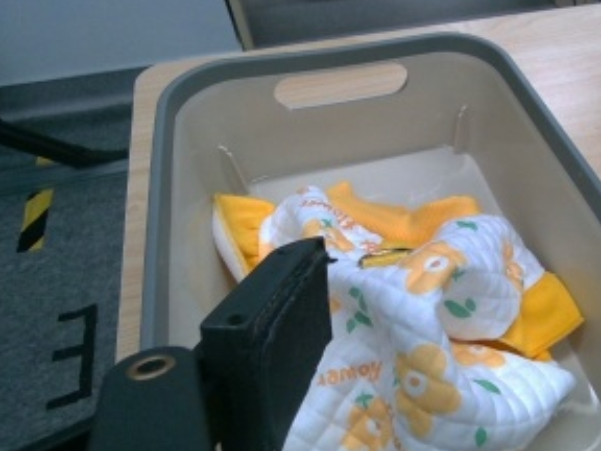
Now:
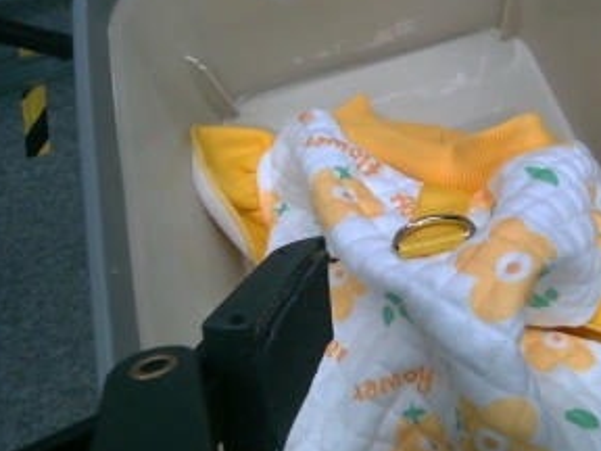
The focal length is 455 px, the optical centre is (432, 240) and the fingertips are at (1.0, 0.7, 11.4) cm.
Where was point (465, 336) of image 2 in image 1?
[401, 304]
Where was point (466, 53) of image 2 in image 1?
[427, 160]
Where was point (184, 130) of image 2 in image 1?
[209, 196]
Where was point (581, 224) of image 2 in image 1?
[491, 255]
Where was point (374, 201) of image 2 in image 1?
[348, 243]
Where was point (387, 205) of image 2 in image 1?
[356, 247]
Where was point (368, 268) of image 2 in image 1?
[339, 275]
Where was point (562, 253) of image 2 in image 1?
[471, 264]
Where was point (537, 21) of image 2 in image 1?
[480, 142]
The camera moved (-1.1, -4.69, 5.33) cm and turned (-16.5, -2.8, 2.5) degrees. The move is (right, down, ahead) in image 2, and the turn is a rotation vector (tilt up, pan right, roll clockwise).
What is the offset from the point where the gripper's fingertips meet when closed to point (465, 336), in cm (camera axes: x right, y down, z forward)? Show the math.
Match in image 1: (401, 304)
Lens distortion: small
With the camera's turn undone = (401, 304) rotated by (16.5, 2.8, -2.5) degrees = (423, 173)
Shift in y = 173 − 336 = -163 px
Pixels from centre = 173 − 240 = -67 px
Depth = (focal length × move down − pixels from centre × move ahead) ÷ shift = (455 × (-4.69) − (-67) × 5.33) ÷ (-163) = (-2133.95 − (-357.11)) ÷ (-163) = -1776.84 ÷ (-163) = 10.9 cm
Right of the camera = (x − centre x) × depth ÷ focal length = (465 − 432) × 10.9 ÷ 455 = 0.8 cm
Down from the camera = (y − centre y) × depth ÷ focal length = (336 − 240) × 10.9 ÷ 455 = 2.3 cm
Offset = (right, down, depth) − fingertips = (0.8, 2.3, 10.9) − (1.0, 0.7, 11.4) = (-0.2, 1.6, -0.5) cm
Would closing now pinch that exact spot? maybe
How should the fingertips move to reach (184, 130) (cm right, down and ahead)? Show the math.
Match in image 1: (209, 196)
Lens distortion: small
With the camera's turn undone = (209, 196) rotated by (16.5, 2.8, -2.5) degrees = (217, 69)
Shift in y = 69 − 130 = -61 px
Pixels from centre = 69 − 240 = -171 px
Depth = (focal length × move down − pixels from centre × move ahead) ÷ shift = (455 × (-4.69) − (-171) × 5.33) ÷ (-61) = (-2133.95 − (-911.43)) ÷ (-61) = -1222.52 ÷ (-61) = 20.0 cm
Right of the camera = (x − centre x) × depth ÷ focal length = (184 − 432) × 20.0 ÷ 455 = -10.9 cm
Down from the camera = (y − centre y) × depth ÷ focal length = (130 − 240) × 20.0 ÷ 455 = -4.8 cm
Offset = (right, down, depth) − fingertips = (-10.9, -4.8, 20.0) − (1.0, 0.7, 11.4) = (-11.9, -5.5, 8.6) cm
Would closing now pinch that exact spot? no
